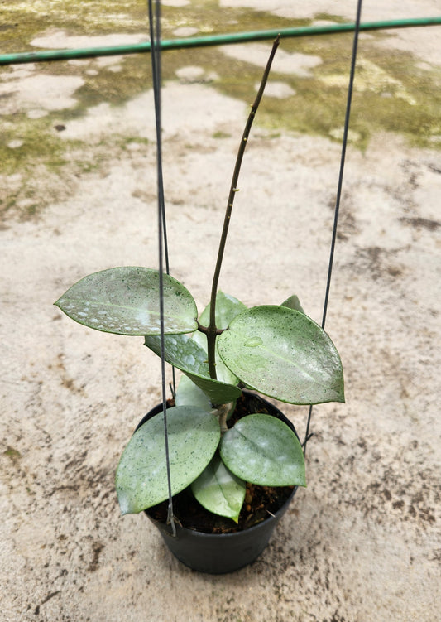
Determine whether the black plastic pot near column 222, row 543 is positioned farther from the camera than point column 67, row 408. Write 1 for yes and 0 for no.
0

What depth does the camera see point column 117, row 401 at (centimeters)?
72.3 cm

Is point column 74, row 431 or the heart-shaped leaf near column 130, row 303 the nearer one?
The heart-shaped leaf near column 130, row 303

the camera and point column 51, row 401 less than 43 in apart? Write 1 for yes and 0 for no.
1

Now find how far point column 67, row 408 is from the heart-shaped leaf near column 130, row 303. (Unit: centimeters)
27.8 cm

